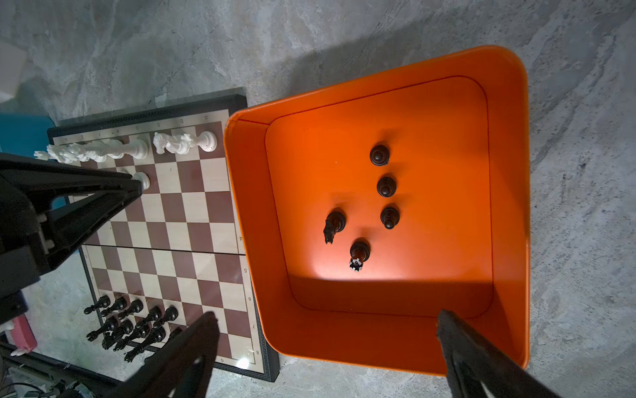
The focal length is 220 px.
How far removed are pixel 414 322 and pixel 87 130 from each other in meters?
0.404

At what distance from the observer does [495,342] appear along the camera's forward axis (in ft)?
0.519

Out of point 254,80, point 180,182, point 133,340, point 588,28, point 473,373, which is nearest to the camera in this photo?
point 473,373

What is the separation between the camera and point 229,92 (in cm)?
21.8

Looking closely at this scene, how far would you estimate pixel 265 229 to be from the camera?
201 millimetres

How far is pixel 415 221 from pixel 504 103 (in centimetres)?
9.5

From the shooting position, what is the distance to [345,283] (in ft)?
0.707

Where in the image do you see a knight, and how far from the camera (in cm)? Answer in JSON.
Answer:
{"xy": [334, 222], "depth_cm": 19.0}

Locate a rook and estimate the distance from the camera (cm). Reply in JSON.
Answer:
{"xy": [359, 253], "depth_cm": 19.2}

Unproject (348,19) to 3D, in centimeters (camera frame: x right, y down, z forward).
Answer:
(1.7, -13.0, 17.6)

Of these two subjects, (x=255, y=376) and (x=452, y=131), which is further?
(x=255, y=376)

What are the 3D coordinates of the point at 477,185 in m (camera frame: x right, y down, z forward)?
(0.113, -0.008, 0.169)

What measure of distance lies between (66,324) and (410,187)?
23.71 inches

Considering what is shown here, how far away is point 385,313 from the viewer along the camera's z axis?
0.687 feet

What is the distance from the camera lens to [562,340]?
0.174m

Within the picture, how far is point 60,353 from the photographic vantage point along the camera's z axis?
0.414 meters

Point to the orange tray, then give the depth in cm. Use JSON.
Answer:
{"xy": [509, 144], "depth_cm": 12.9}

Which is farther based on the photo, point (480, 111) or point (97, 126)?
point (97, 126)

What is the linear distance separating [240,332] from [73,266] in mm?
318

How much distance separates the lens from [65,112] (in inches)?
11.44
